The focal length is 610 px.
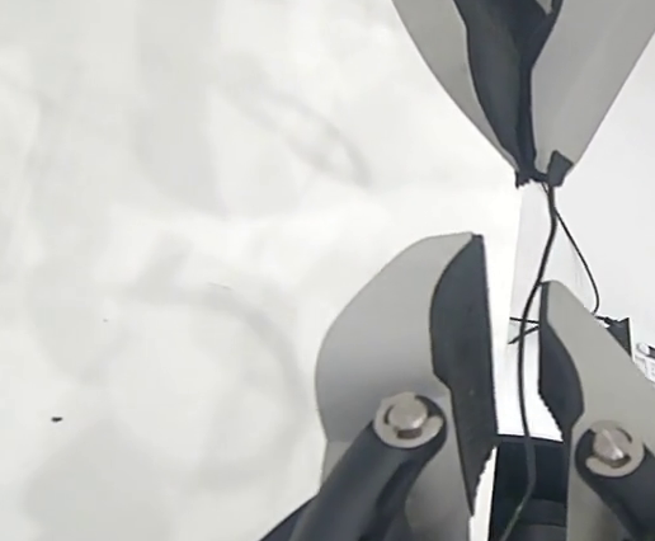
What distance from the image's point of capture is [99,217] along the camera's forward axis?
0.741ft

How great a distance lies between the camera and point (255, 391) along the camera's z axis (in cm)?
22.1

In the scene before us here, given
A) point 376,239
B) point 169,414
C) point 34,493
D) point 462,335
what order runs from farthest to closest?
point 376,239, point 169,414, point 34,493, point 462,335

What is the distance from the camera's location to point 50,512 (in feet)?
0.595

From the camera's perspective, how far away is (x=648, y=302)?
5.089ft

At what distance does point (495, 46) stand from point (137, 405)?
156mm

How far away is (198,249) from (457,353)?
0.490 feet

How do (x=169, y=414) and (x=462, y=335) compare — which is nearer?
(x=462, y=335)

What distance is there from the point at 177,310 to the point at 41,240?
4.4 cm

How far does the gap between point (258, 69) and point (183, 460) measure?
171 millimetres

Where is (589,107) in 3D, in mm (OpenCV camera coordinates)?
(40, -26, 90)

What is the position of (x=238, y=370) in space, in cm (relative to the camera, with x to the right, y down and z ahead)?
(-2.9, 3.4, 22.1)

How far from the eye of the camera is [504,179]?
340 mm

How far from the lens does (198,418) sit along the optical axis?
0.684ft

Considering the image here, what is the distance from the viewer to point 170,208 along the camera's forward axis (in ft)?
0.783

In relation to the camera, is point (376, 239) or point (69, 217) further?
point (376, 239)

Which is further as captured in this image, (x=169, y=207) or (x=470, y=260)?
(x=169, y=207)

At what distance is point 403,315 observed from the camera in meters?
0.106

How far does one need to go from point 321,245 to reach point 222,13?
0.116 meters

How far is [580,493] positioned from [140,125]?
0.215 metres

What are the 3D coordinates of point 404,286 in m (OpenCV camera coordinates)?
(0.014, 0.003, 0.111)

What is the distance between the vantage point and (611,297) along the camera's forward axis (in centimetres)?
149.5

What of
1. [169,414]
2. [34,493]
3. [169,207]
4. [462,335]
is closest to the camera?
[462,335]
